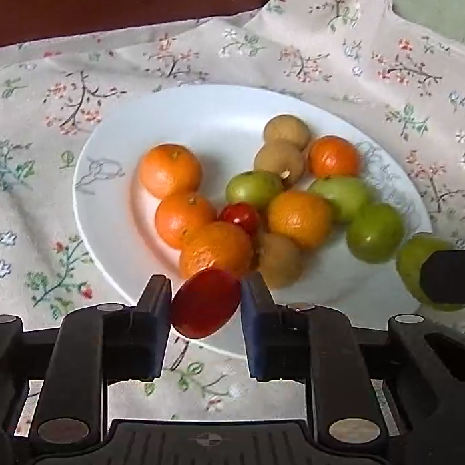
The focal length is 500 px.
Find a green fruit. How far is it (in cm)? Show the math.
Position in the image: (348, 194)
Endpoints: (327, 176), (359, 211)
Span in pixels = √((359 − 327)² + (211 − 176)²) = 47 px
Actual span ≈ 2.6 cm
Depth = focal length × actual span / span in pixels = 500 × 2.6 / 47 = 27.7 cm
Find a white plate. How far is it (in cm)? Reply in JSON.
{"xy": [218, 122], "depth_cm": 32.2}
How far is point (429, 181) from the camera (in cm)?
32.9
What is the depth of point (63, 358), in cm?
7.9
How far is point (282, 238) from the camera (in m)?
0.228
